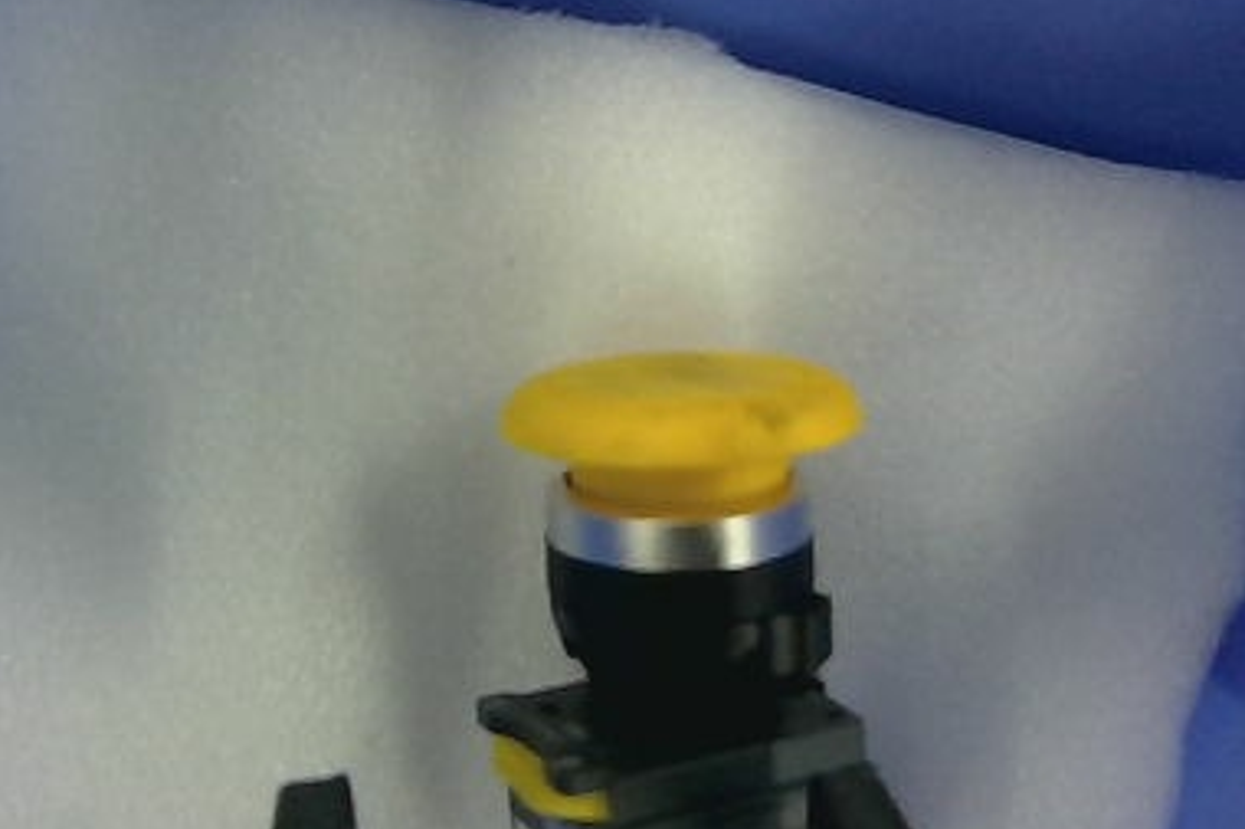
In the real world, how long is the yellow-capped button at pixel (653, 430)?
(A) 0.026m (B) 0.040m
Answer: B
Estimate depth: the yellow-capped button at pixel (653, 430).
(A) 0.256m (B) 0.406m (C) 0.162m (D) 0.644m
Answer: C
